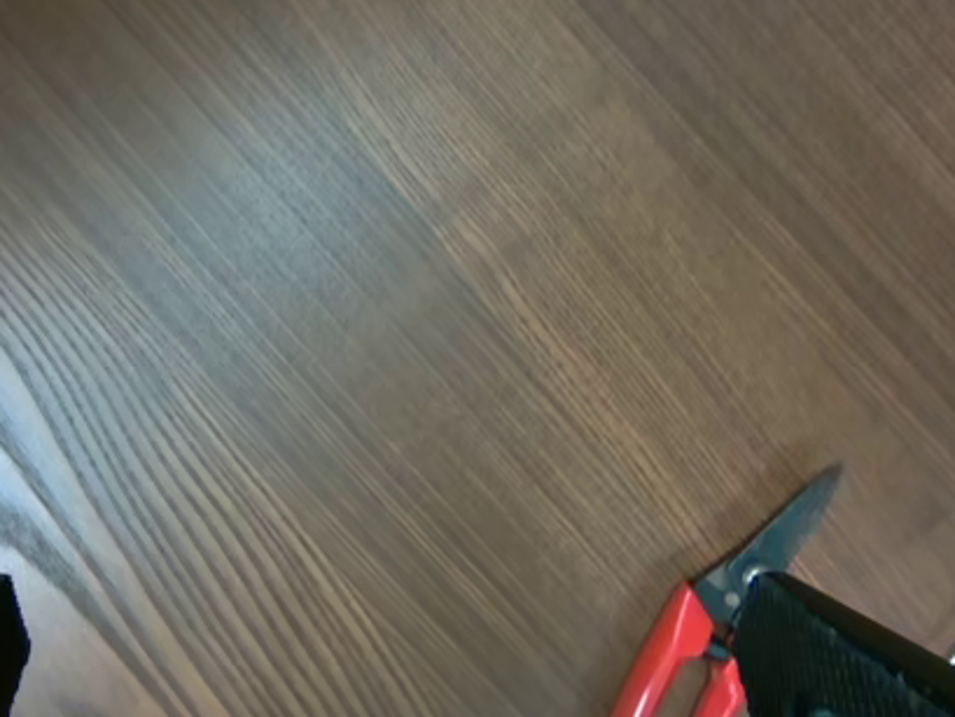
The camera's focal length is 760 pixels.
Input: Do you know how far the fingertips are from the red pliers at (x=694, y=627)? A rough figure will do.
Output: roughly 259 mm
